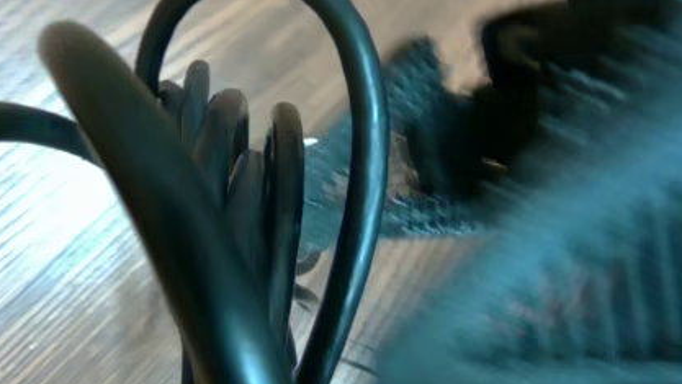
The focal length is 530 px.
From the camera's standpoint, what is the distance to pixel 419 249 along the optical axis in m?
0.348

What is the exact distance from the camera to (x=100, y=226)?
0.881 feet

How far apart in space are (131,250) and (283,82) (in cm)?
13.8

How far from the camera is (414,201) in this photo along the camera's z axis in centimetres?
17.6

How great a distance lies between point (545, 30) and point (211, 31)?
22.9 centimetres

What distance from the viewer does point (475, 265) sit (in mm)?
77

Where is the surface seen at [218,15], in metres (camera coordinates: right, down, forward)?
(-0.075, -0.107, 0.321)

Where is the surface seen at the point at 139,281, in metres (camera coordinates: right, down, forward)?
(-0.107, 0.048, 0.272)

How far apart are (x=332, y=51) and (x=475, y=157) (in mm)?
196

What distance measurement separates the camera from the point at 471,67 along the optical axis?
0.397 meters

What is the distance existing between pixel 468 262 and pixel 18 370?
0.250 meters

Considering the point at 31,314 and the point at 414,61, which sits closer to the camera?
the point at 414,61

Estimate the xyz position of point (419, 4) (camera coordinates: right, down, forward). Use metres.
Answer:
(0.054, -0.132, 0.388)

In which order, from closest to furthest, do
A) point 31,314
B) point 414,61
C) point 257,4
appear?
point 414,61, point 31,314, point 257,4

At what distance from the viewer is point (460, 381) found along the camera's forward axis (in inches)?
3.14

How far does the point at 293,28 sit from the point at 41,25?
0.486ft

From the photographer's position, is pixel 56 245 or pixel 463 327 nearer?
pixel 463 327

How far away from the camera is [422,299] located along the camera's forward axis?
0.254 ft

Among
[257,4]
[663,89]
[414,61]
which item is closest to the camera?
[663,89]

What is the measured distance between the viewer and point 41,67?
0.889 ft

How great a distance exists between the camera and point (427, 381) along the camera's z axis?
79 mm

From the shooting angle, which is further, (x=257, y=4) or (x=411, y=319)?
(x=257, y=4)

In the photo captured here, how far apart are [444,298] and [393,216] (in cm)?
9.7
